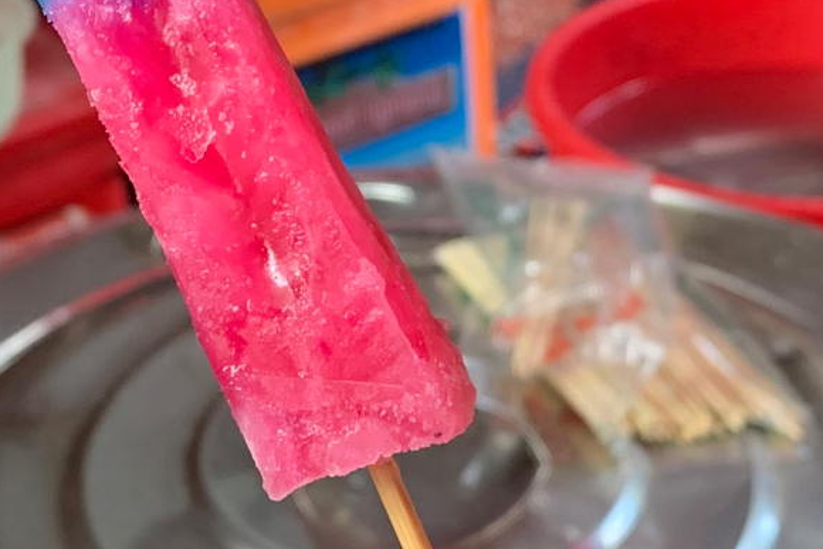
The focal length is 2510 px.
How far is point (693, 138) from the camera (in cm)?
154.8
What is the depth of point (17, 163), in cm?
160.0
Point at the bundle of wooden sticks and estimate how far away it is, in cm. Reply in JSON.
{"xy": [596, 387], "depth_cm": 109.7}
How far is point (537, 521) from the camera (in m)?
1.04
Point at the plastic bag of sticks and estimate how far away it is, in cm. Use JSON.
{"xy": [596, 305], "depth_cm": 114.5}
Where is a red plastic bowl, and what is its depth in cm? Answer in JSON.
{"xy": [810, 48], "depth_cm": 156.4}
